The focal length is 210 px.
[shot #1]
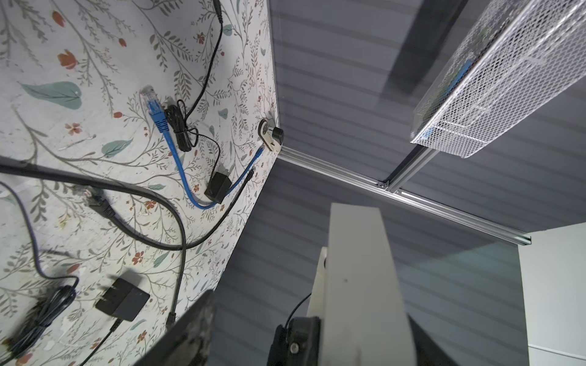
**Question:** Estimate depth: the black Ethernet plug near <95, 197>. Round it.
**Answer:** 20 centimeters

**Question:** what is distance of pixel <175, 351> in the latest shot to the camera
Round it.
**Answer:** 7 centimeters

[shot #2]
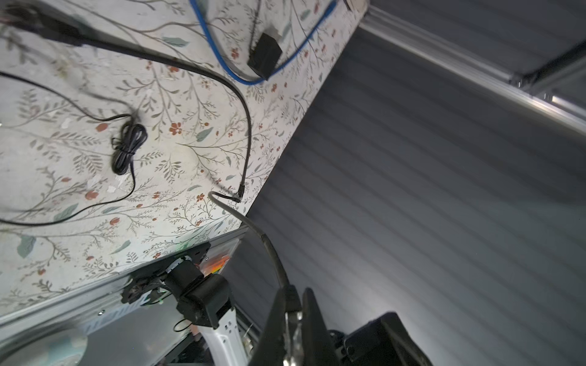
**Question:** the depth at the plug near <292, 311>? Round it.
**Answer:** 8 centimeters

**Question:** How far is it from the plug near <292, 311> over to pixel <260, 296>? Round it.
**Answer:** 75 centimeters

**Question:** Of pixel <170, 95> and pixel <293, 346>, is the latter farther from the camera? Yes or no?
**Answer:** no

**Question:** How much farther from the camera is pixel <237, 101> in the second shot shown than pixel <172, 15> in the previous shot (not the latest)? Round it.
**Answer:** 12 centimeters

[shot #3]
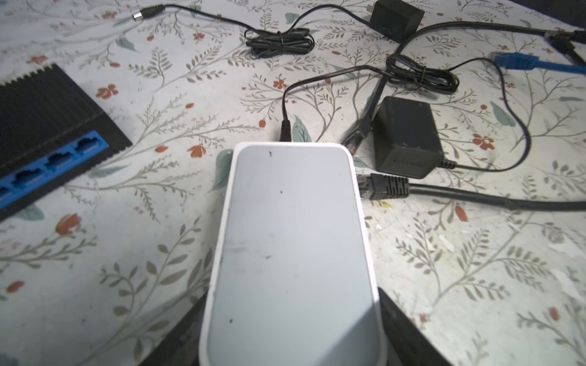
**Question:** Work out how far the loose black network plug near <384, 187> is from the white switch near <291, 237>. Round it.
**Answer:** 7 centimeters

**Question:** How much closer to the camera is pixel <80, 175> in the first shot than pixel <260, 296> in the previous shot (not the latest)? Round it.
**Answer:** 55 centimeters

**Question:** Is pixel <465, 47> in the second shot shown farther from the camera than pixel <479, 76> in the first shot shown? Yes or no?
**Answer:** yes

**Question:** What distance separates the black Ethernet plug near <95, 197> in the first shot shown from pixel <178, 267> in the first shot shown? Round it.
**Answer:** 24 centimeters

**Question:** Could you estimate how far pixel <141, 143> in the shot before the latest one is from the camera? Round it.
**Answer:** 23 centimeters

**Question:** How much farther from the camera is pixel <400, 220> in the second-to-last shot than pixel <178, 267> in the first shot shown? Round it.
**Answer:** 21 centimeters

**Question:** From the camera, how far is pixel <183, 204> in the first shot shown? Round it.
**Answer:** 34 centimeters

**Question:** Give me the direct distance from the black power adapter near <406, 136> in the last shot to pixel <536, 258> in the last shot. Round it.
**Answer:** 10 centimeters

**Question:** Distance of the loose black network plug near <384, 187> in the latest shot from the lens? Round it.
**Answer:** 13 centimeters

